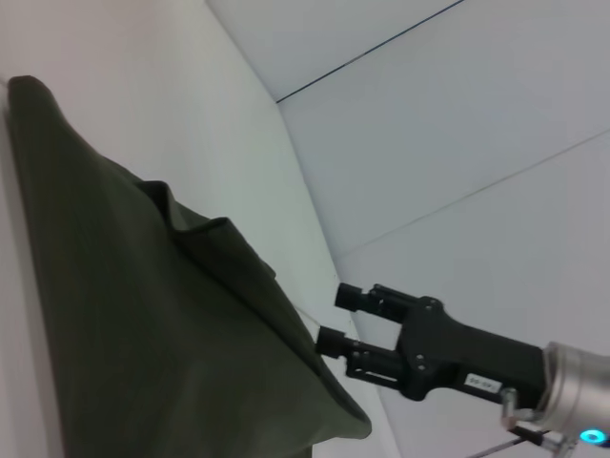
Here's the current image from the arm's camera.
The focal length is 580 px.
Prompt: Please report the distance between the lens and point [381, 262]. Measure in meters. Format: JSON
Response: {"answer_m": 1.014}

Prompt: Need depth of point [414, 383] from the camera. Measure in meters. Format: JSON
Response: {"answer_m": 0.389}

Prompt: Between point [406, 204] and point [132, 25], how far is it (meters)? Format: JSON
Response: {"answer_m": 0.589}

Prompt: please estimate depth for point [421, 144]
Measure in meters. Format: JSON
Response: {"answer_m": 1.067}

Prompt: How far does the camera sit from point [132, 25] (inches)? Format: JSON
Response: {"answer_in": 23.6}

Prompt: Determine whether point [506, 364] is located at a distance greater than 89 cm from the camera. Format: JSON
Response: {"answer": false}

